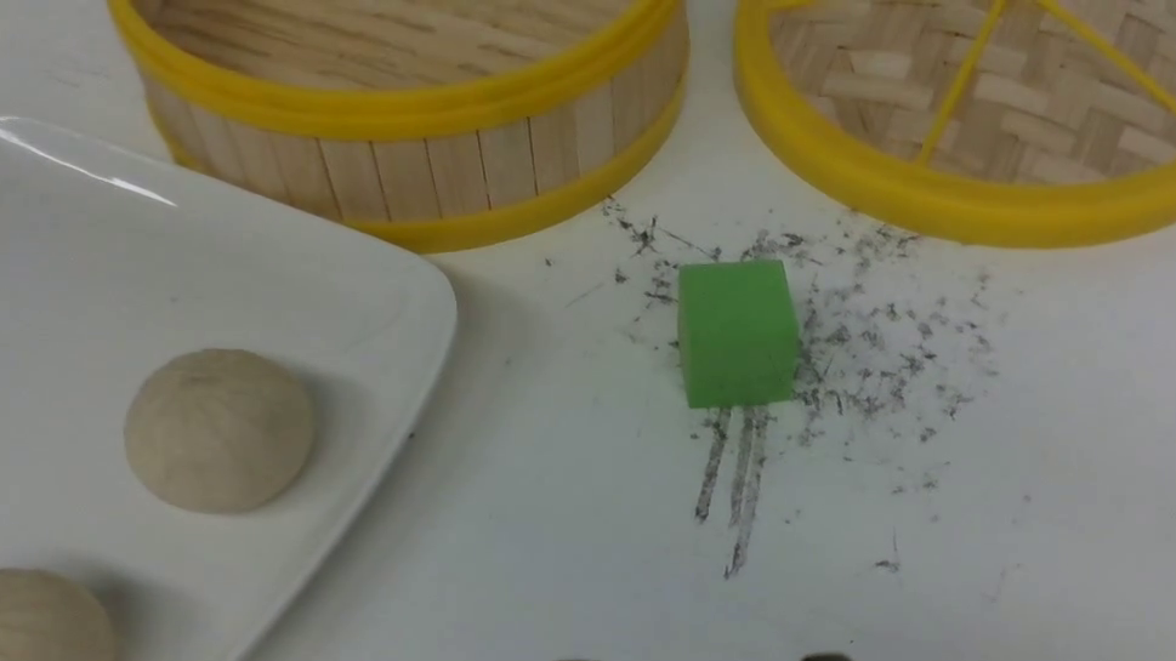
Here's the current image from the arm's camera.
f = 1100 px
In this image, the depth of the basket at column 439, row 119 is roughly 366 millimeters.
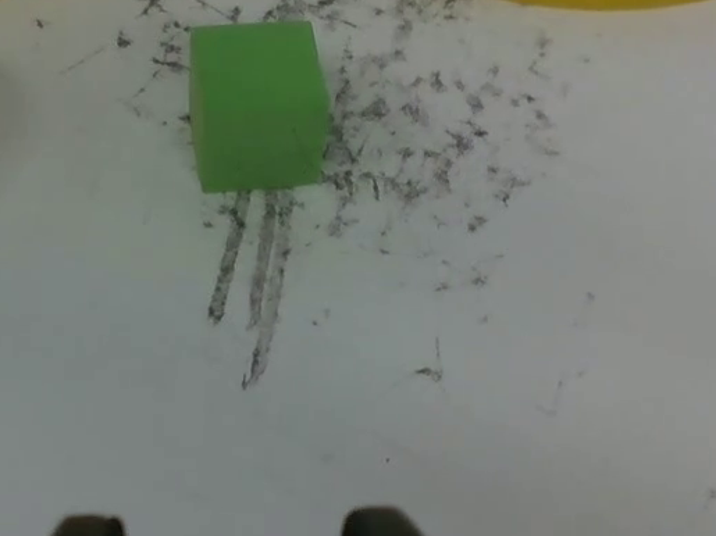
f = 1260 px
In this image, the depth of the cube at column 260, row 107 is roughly 339 millimeters.
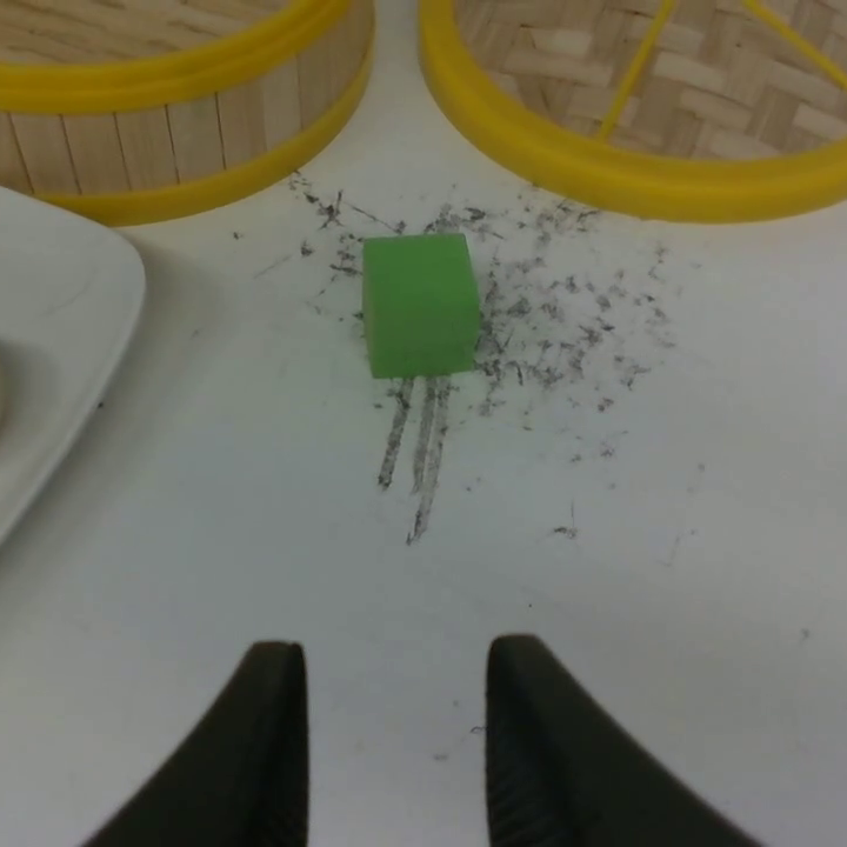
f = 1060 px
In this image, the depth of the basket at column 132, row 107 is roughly 366 millimeters.
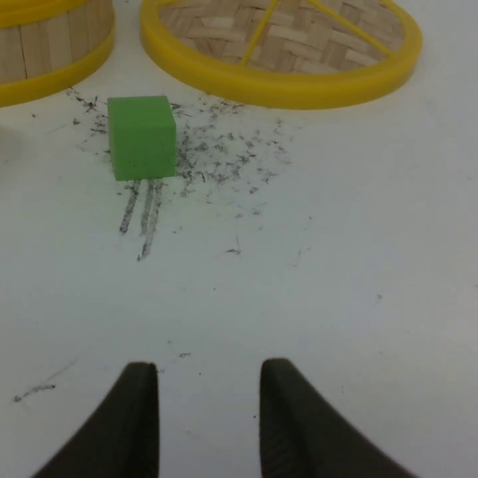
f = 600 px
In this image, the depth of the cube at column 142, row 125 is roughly 325 millimeters.
